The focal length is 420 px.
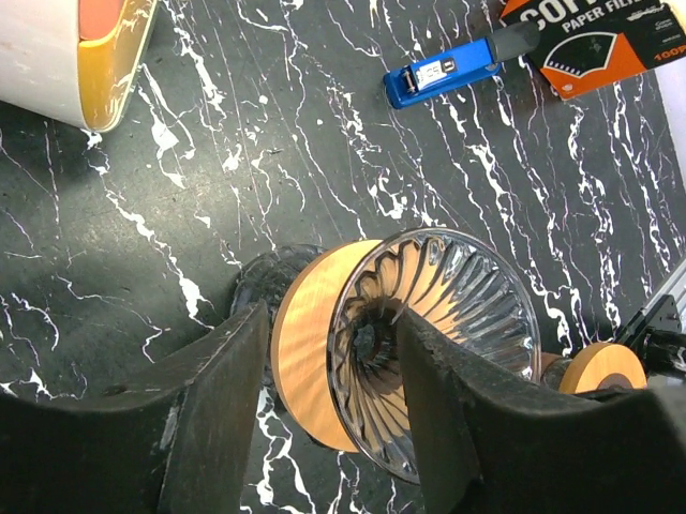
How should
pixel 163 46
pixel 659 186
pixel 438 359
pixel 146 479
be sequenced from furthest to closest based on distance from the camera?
1. pixel 659 186
2. pixel 163 46
3. pixel 438 359
4. pixel 146 479

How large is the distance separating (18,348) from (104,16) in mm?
219

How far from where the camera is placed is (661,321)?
0.607 m

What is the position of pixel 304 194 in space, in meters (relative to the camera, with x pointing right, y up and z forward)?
(-0.024, 0.052, 0.335)

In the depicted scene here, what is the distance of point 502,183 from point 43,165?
0.407 meters

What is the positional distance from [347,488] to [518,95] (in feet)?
1.428

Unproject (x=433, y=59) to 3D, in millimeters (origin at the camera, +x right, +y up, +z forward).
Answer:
(83, 169, 351)

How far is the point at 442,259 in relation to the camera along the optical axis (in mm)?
195

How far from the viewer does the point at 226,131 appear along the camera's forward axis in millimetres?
304

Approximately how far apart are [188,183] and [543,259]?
1.303ft

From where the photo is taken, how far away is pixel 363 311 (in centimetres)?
18.8

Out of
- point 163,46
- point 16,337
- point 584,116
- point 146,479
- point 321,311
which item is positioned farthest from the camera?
point 584,116

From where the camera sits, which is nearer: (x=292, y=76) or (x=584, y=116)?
(x=292, y=76)

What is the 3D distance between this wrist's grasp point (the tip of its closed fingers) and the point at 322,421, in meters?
0.099

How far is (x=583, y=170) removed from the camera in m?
0.521

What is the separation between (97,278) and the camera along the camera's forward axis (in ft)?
0.866

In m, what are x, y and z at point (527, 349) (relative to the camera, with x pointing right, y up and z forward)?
(0.093, -0.043, 0.201)

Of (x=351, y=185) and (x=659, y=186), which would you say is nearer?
(x=351, y=185)

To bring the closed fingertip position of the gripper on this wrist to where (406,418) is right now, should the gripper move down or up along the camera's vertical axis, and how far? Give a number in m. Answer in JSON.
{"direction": "down", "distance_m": 0.024}

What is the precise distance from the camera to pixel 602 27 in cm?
40.2

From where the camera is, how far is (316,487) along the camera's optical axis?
0.341m

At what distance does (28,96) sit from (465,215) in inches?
14.40

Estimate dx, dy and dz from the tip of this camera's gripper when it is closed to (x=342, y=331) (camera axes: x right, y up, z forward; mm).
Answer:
(5, -10, 21)

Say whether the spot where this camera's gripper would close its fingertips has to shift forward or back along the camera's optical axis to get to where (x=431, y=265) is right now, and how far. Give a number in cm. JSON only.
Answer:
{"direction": "forward", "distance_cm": 4.5}

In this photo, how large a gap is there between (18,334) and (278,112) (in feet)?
0.743

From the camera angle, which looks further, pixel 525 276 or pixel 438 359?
pixel 525 276

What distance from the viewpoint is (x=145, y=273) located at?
0.912 feet
